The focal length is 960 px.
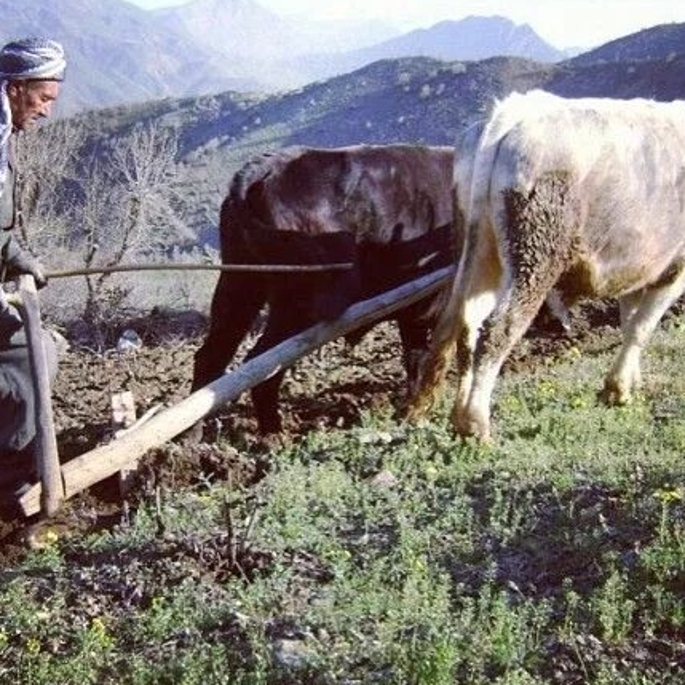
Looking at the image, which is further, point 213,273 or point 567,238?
point 213,273

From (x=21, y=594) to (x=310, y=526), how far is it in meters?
1.27

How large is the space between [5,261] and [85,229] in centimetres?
1520

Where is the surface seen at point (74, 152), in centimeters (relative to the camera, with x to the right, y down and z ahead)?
(-788, -559, 2802)

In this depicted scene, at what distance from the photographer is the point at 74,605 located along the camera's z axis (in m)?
3.86

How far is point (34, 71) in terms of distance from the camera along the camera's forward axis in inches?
177

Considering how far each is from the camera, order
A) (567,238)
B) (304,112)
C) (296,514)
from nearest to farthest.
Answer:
(296,514)
(567,238)
(304,112)

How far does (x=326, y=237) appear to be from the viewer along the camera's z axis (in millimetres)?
6125

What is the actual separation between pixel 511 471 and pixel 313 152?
8.39 ft

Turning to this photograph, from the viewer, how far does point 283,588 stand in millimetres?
3846

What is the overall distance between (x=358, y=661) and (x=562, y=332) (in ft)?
18.0

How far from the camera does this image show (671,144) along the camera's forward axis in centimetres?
590

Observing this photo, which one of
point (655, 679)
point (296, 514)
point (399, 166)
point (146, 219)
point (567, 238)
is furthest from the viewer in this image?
point (146, 219)

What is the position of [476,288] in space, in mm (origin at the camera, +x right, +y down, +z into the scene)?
(792, -321, 5662)

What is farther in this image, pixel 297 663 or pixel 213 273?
pixel 213 273

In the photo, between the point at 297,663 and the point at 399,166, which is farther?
the point at 399,166

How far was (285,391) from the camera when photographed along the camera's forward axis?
7541mm

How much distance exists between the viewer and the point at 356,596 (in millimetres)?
3764

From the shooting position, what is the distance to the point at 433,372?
19.6ft

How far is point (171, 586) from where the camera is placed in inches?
155

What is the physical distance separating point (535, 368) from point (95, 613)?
180 inches

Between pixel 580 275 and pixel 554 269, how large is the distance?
0.39 metres

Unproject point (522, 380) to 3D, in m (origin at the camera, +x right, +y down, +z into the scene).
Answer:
(1.29, 0.27, 6.89)
